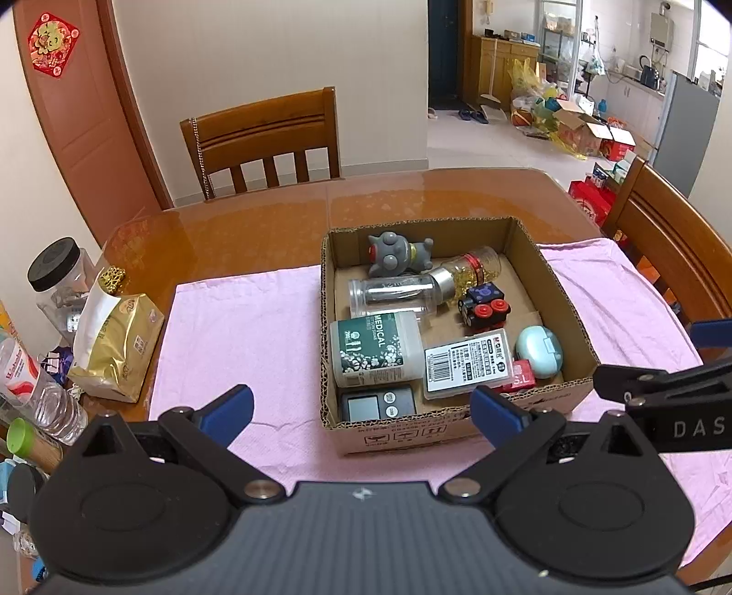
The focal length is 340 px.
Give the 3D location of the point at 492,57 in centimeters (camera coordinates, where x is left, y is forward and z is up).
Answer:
(-136.6, 264.9, 260.9)

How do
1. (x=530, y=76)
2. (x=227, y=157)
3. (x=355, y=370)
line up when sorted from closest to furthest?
(x=355, y=370) < (x=227, y=157) < (x=530, y=76)

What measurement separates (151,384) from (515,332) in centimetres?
43.8

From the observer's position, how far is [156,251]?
52.7cm

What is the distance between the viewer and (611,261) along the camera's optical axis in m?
0.435

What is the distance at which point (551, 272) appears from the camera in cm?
33.6

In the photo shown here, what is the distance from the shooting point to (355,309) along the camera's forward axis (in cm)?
33.6

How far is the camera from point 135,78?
52.45 inches

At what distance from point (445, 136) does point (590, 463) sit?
3.006m

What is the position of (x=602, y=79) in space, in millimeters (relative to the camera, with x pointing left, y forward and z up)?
(-3083, 2763, 2922)

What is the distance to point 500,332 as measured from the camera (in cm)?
30.8

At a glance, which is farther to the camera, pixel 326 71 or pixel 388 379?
pixel 326 71

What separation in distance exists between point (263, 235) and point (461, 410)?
0.414 m

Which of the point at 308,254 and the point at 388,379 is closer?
the point at 388,379

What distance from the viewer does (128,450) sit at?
6.4cm

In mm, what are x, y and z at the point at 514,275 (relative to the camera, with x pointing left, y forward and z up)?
(-202, 419, 44)

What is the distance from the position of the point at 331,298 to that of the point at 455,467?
0.219 meters

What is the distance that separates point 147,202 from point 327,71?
1370 mm

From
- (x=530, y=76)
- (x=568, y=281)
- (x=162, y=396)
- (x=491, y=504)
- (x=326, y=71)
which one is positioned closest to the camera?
(x=491, y=504)

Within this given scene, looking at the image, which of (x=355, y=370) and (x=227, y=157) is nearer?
(x=355, y=370)

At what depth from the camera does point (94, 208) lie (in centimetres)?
123.1

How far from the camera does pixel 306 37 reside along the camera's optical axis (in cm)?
142.2

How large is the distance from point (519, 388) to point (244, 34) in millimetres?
2046
